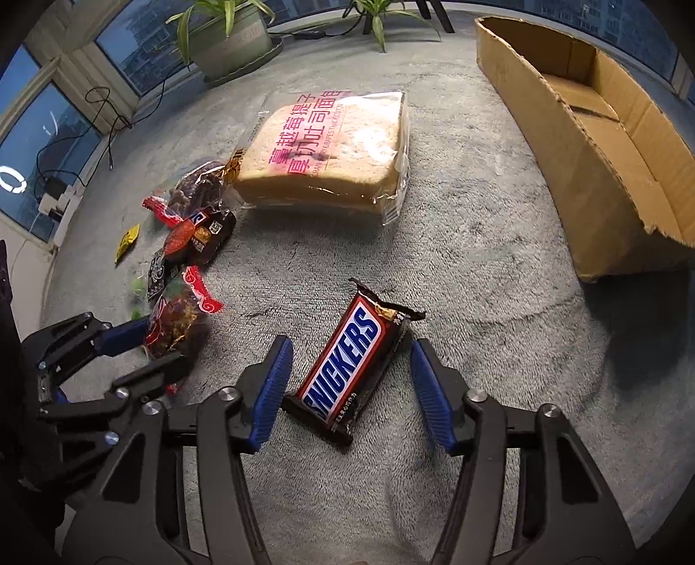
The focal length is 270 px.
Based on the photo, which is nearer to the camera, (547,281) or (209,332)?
(547,281)

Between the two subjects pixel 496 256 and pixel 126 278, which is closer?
pixel 496 256

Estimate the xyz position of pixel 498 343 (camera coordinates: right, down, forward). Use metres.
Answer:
(0.074, 0.034, 0.115)

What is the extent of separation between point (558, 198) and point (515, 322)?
0.275 feet

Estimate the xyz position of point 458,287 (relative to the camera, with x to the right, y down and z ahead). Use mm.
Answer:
(56, 6, 130)

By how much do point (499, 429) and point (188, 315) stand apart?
0.157 m

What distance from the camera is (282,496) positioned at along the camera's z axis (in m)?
0.108

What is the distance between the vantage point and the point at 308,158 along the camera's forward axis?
0.143 meters

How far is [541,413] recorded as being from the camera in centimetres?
6.2

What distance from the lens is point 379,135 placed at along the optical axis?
138 mm

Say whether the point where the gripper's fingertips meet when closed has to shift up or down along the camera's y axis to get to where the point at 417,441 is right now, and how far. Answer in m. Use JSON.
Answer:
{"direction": "down", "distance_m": 0.042}

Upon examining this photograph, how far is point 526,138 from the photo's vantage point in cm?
14.8

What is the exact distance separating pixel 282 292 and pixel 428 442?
113 millimetres

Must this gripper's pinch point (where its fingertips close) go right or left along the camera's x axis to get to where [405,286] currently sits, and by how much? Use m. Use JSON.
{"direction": "right", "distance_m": 0.028}

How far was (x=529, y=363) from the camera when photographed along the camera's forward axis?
106 mm

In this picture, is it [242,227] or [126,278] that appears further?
[126,278]

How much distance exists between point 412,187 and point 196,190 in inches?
5.81

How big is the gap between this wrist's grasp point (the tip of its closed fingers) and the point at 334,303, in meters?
0.027

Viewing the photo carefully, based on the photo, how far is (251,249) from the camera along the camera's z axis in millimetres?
170

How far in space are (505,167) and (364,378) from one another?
0.159 meters

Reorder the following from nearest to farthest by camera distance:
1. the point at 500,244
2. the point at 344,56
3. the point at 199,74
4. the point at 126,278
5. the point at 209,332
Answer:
the point at 500,244, the point at 209,332, the point at 126,278, the point at 344,56, the point at 199,74

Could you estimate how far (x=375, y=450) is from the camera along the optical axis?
110 millimetres

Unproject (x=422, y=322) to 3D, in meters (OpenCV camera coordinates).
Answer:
(0.037, 0.023, 0.128)

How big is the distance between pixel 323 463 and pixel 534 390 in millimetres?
113

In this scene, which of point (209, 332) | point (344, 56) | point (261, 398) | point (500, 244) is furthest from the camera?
point (344, 56)

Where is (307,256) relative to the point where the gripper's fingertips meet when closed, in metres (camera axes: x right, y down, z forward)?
(-0.025, -0.048, 0.028)

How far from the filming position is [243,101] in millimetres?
263
